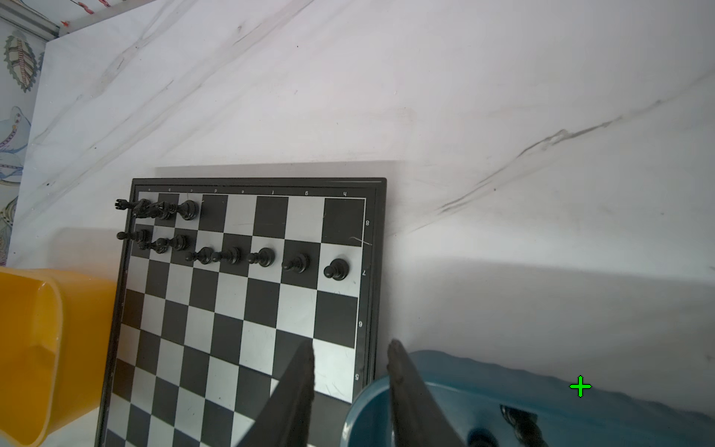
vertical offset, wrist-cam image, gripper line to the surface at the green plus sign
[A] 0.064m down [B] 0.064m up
[A]
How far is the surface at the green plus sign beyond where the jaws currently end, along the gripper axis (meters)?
0.025m.
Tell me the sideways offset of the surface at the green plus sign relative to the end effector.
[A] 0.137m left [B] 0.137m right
[B]
